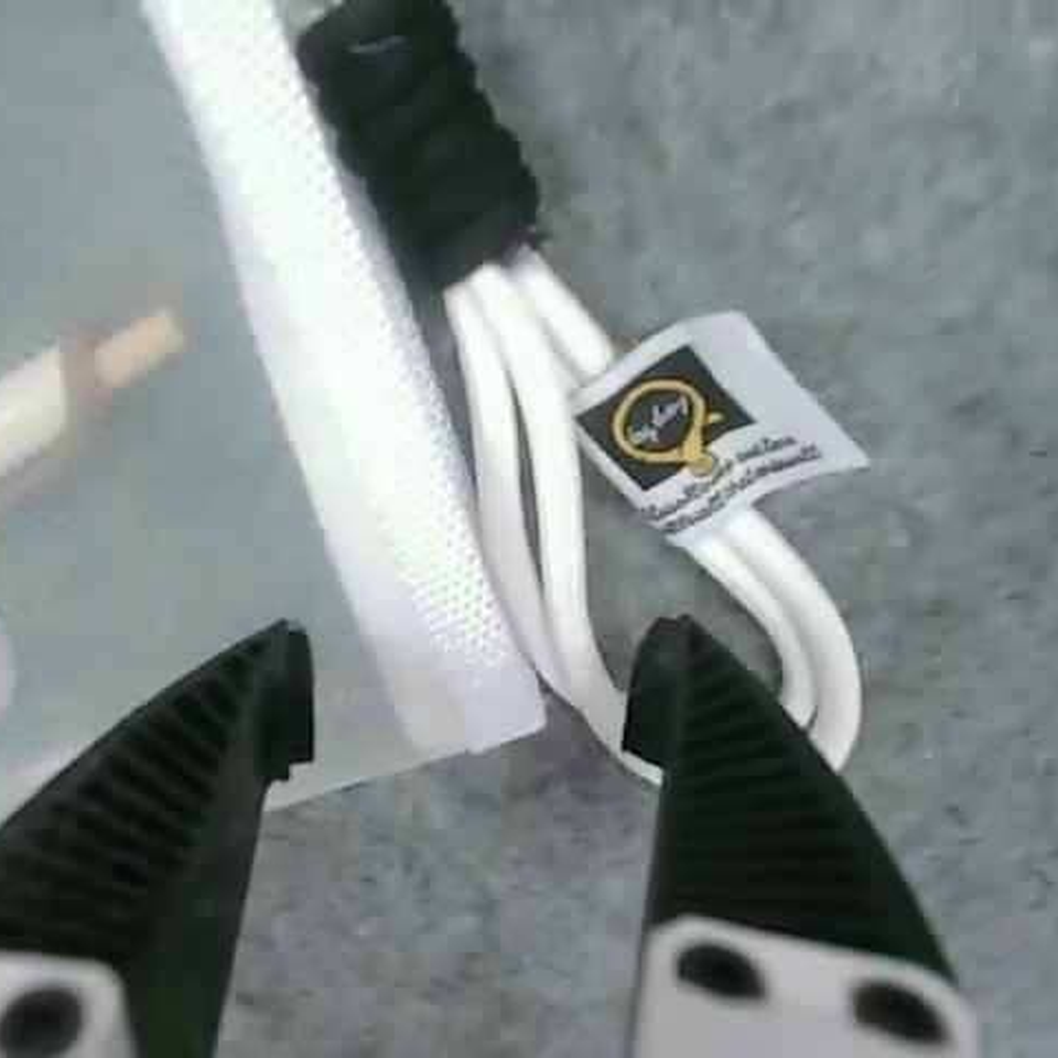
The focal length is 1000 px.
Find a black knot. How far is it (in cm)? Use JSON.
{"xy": [419, 111], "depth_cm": 11.6}
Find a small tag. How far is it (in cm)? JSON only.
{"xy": [706, 430], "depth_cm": 13.2}
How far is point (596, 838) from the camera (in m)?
0.170
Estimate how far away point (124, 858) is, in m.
0.091
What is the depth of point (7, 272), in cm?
12.8
